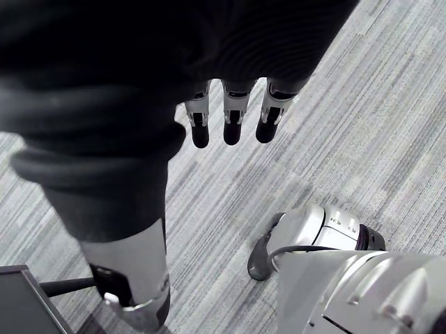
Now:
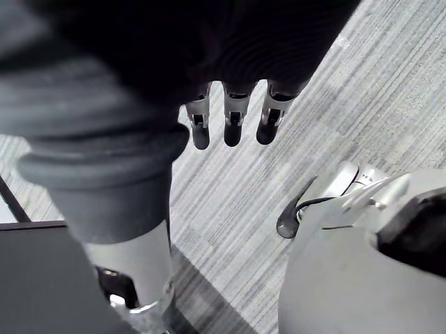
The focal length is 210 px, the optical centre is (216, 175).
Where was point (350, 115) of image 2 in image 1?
[304, 158]
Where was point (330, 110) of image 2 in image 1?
[287, 152]
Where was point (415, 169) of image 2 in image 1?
[364, 208]
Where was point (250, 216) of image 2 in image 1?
[217, 255]
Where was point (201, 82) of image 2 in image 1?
on the gripper
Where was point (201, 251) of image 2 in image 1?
hidden
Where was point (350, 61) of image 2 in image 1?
[301, 112]
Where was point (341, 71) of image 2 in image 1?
[294, 120]
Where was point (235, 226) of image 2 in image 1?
[202, 266]
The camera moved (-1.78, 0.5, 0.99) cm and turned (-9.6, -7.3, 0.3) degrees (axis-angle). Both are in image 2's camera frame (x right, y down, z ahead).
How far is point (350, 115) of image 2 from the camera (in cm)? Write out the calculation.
In image 1: (304, 158)
Lens distortion: small
Without the rotation = (304, 158) rotated by (9.6, 7.3, -0.3) degrees = (341, 119)
Shift in x = 341 − 350 = -9 px, too small to triangulate
Estimated depth ≈ 51.4 cm
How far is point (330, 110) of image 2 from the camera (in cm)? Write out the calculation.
In image 1: (287, 152)
Lens distortion: small
Without the rotation = (287, 152) rotated by (9.6, 7.3, -0.3) degrees = (321, 113)
Shift in x = 321 − 330 = -9 px, too small to triangulate
Estimated depth ≈ 53.0 cm
